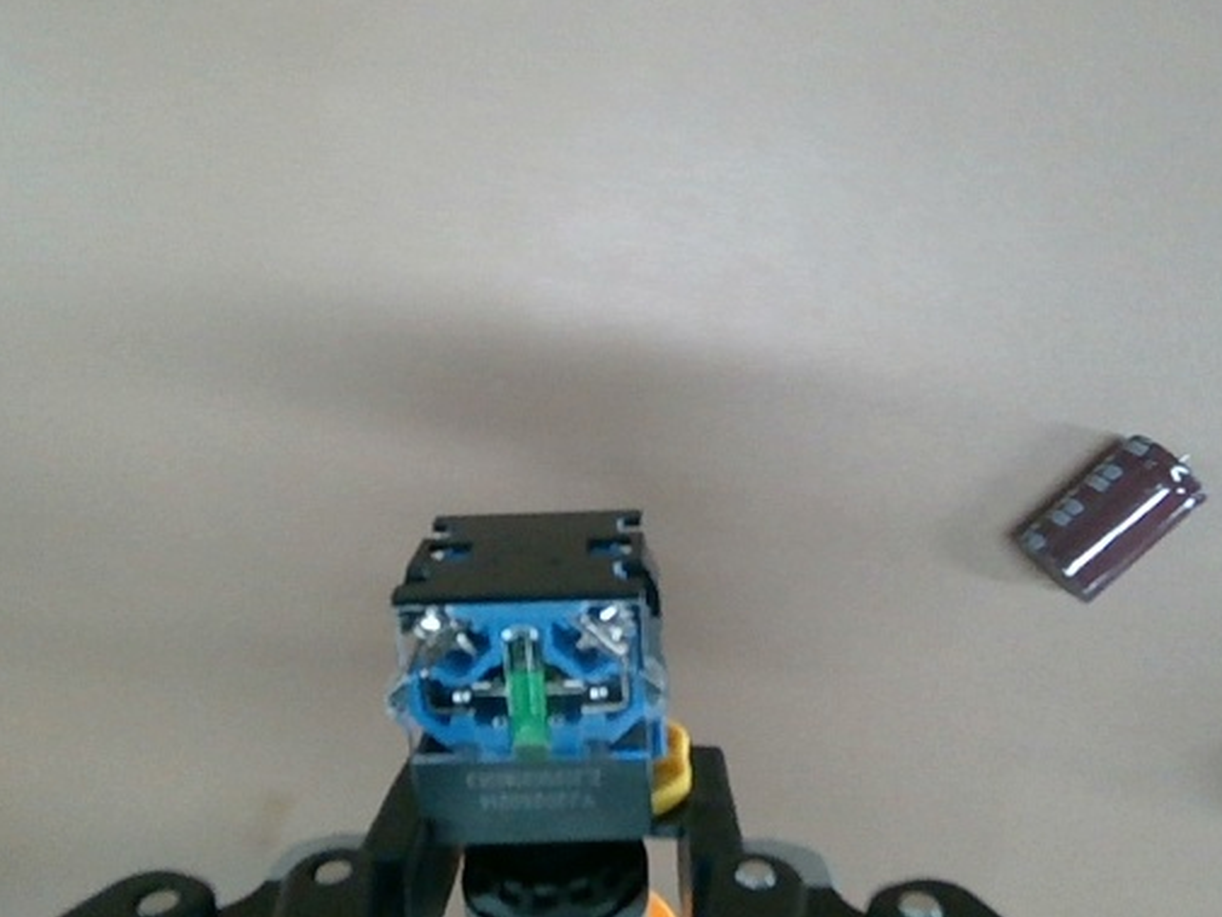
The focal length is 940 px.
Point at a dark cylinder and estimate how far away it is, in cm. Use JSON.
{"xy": [1104, 514], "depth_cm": 29.7}
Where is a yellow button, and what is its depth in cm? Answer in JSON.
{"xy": [531, 785], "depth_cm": 12.9}
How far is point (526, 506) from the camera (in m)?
0.322
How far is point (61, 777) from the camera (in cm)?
34.0
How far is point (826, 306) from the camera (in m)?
0.309
